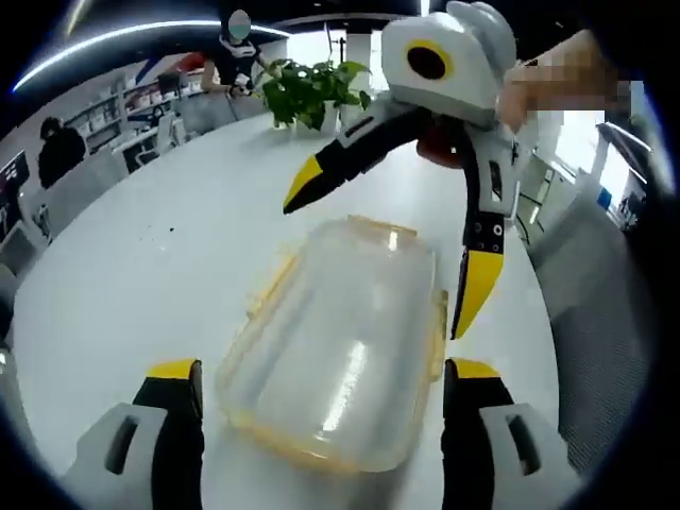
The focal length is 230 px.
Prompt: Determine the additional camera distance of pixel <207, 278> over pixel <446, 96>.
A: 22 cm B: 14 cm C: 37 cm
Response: B: 14 cm

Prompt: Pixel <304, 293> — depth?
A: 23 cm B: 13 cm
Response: A: 23 cm

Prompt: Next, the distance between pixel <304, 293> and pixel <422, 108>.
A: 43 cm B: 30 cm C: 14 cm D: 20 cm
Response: D: 20 cm

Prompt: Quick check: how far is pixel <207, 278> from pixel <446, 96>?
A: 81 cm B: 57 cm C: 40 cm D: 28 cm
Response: D: 28 cm

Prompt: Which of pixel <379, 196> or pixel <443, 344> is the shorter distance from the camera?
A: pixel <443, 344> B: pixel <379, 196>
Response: A: pixel <443, 344>

